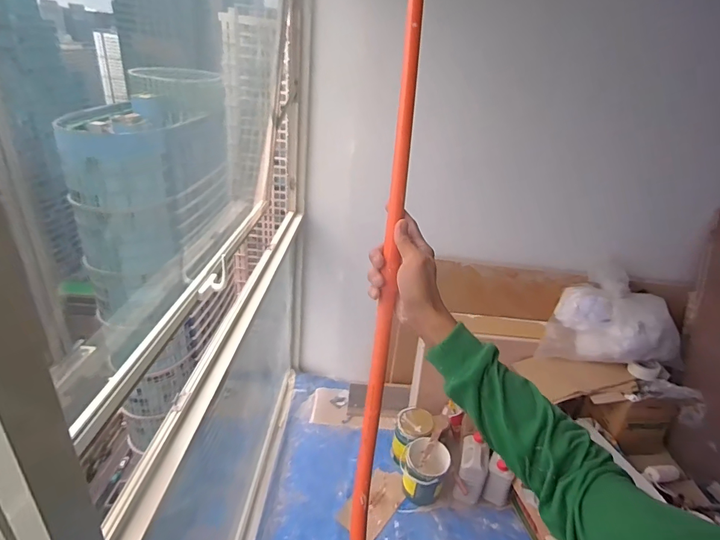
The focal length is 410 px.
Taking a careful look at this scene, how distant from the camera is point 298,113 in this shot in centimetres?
169.4

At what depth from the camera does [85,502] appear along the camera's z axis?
411 millimetres

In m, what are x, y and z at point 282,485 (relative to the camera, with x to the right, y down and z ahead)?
(-0.319, 0.897, 1.756)

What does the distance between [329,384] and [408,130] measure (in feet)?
6.639

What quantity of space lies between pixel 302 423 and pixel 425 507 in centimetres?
69.1

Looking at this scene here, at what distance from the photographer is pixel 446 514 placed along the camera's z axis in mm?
1691

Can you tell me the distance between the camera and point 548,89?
2.242 m

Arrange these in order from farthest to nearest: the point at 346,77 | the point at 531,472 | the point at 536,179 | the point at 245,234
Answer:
the point at 536,179
the point at 346,77
the point at 245,234
the point at 531,472

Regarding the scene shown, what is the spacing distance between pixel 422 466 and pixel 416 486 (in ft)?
0.299

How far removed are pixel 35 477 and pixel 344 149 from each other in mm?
1656

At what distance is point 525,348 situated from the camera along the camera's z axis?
6.045ft

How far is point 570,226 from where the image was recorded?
2.459 meters

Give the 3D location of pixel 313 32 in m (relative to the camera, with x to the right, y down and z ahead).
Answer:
(-0.173, -0.891, 1.580)

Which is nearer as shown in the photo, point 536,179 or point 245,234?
point 245,234

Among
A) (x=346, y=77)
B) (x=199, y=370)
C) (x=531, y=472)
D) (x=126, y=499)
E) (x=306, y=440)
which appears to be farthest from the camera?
(x=306, y=440)

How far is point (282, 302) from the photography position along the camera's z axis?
6.728 ft

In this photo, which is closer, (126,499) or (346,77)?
(126,499)

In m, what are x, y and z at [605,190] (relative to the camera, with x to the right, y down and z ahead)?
(1.406, -0.453, 2.276)

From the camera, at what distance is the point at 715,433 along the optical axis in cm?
195.6

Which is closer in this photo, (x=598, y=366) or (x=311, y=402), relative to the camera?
(x=598, y=366)

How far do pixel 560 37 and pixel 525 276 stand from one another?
1.318m

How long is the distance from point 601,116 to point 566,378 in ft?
4.831

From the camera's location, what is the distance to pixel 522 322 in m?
1.845
